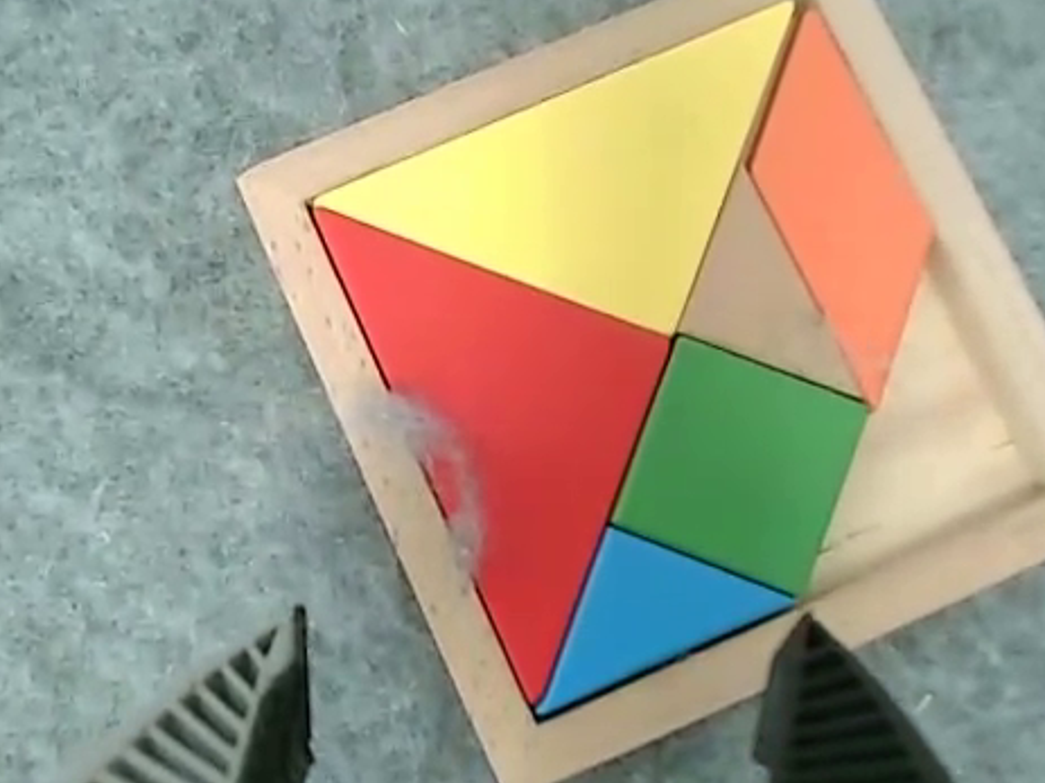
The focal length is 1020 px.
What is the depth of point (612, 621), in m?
0.174
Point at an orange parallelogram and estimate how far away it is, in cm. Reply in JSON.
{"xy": [840, 190], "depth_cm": 18.4}
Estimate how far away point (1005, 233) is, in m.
0.192
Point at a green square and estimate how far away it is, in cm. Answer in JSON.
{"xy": [741, 461], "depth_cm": 17.6}
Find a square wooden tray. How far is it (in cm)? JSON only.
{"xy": [384, 438], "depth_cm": 17.8}
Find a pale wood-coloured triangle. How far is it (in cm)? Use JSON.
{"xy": [761, 294], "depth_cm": 18.2}
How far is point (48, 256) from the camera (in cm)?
19.3
